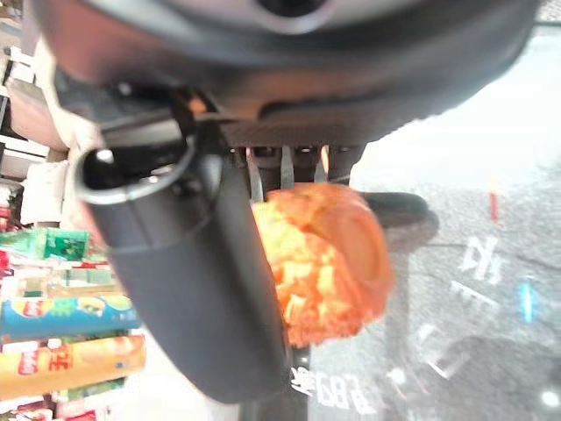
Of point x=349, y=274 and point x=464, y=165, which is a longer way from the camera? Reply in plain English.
Point x=464, y=165 is deeper.
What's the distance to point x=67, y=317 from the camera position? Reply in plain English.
About 37.6 cm.
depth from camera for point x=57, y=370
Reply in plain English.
33.9 cm or so.
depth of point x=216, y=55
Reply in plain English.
I'd estimate 4.2 cm.
